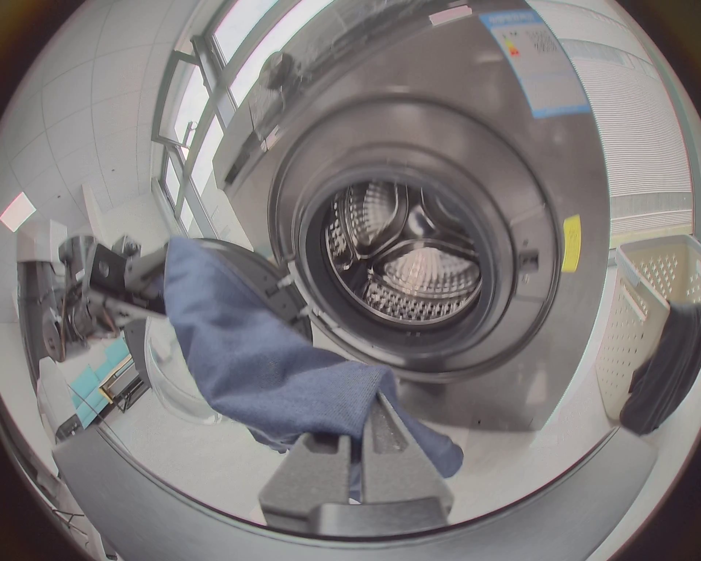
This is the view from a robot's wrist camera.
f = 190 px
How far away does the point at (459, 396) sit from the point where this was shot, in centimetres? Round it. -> The point at (459, 396) sits about 31 cm away.
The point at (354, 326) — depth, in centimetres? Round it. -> Its depth is about 39 cm.
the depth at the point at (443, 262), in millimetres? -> Looks like 495 mm.
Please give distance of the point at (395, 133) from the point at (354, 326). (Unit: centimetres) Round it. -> Approximately 33 cm.
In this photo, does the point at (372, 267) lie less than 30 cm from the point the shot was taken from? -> No.
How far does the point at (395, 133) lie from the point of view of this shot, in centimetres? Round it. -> 16 cm, roughly.
